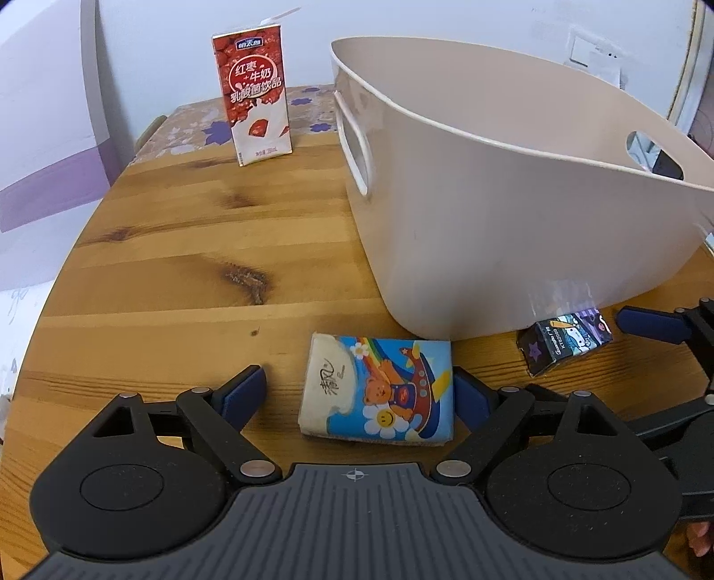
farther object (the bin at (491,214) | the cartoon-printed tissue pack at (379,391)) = cartoon-printed tissue pack
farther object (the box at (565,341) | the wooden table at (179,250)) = wooden table
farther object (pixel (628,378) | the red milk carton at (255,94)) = red milk carton at (255,94)
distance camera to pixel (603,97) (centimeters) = 22.1
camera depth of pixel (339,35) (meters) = 0.379
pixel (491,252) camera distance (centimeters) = 10.6
